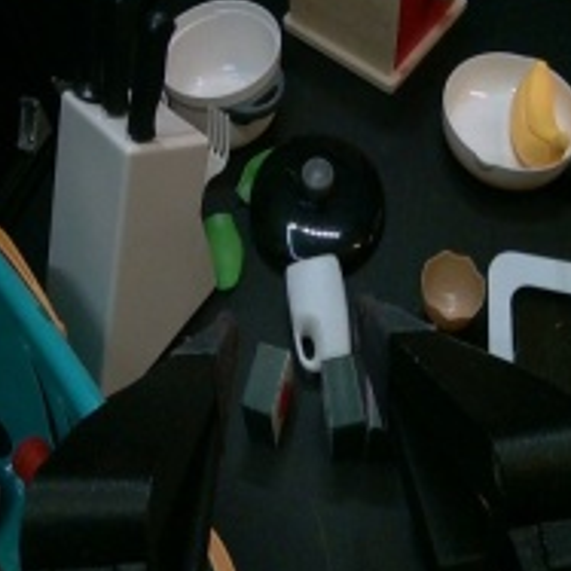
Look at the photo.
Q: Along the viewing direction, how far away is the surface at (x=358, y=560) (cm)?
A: Roughly 28.9cm.
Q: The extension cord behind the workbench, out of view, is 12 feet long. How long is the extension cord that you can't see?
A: The extension cord is 12 feet long.
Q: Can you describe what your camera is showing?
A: My gripper is reaching over a dark surface with kitchen items on it, including a white knife block, a fork with a green handle, a round black lid, a broken brown eggshell and a white bowl with a yellow object inside.
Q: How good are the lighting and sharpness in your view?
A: Dim and slightly blurry
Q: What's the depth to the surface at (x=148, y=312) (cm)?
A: Roughly 31.8cm.
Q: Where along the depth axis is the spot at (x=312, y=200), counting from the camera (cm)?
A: Roughly 38.7cm.
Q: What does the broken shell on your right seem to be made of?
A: Brown eggshell, possibly plastic
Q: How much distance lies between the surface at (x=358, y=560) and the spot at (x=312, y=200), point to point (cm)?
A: Roughly 20.1cm.
